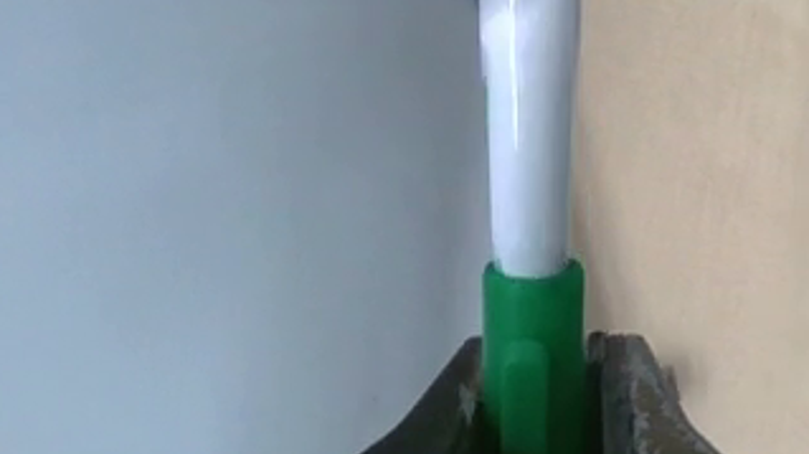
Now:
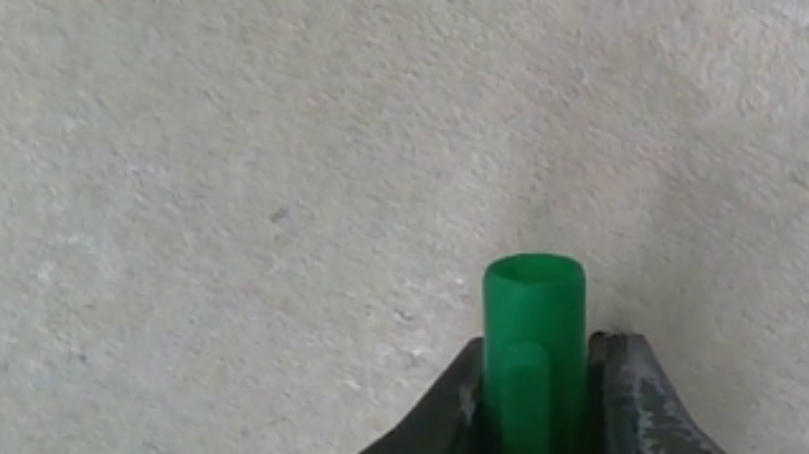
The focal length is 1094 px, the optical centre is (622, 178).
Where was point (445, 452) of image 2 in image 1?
on the gripper
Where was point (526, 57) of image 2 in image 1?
out of view
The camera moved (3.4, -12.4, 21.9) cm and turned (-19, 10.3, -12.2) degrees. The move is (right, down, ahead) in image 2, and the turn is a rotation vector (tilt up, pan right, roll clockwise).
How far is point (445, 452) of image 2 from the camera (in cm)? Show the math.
Same point in image 1: it moves with the camera, so can't triangulate
Estimated depth ~ 10.3 cm
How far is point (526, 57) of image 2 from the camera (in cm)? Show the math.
Same point in image 1: out of view, so can't triangulate
Estimated depth ~ 14.6 cm
